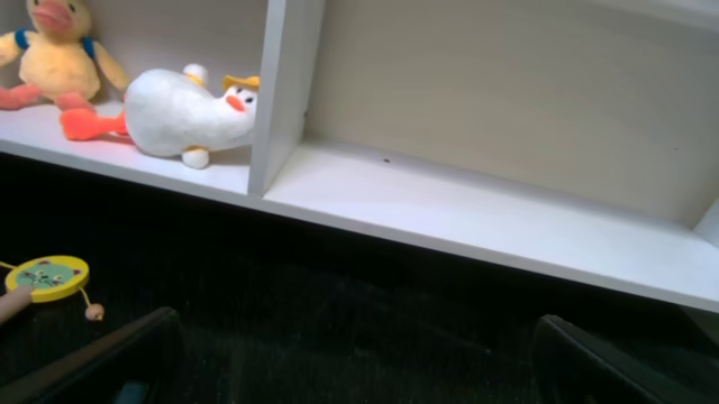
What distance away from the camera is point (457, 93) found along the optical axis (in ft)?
1.459

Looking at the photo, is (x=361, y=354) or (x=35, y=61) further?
(x=35, y=61)

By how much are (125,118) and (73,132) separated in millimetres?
43

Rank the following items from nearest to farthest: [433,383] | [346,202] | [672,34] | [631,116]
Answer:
[433,383] < [346,202] < [672,34] < [631,116]

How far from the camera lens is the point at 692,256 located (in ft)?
1.342

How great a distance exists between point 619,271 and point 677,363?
135 mm

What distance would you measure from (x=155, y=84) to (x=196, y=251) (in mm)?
160

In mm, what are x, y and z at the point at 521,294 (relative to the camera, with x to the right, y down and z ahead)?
(189, 102, 421)

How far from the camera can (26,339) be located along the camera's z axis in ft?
0.817

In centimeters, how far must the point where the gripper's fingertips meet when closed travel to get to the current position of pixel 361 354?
22.3

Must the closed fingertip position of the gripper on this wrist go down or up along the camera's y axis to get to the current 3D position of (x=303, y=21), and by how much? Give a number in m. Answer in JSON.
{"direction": "up", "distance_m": 0.190}

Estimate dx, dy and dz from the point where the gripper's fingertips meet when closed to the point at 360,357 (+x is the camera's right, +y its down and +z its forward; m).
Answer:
(0.002, 0.093, 0.199)

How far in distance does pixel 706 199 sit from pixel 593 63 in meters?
0.252

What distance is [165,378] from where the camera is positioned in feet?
0.293

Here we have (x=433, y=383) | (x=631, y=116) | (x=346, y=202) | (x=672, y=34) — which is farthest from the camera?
(x=631, y=116)

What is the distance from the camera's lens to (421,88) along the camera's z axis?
445mm

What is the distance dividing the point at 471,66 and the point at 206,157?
1.022ft

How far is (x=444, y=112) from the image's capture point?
0.456 metres

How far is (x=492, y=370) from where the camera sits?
31.6cm

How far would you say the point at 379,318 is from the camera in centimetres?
34.1

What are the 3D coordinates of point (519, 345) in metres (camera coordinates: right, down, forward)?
(0.155, 0.134, 0.350)

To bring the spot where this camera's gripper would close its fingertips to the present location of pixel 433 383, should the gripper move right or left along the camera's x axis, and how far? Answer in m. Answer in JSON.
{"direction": "right", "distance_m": 0.060}

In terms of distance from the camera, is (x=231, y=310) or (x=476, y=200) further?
(x=476, y=200)

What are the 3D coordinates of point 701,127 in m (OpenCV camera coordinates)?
(0.419, -0.095, 0.445)

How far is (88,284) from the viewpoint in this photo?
301mm

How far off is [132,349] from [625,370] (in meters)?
0.096

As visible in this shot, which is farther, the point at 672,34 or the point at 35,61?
the point at 672,34
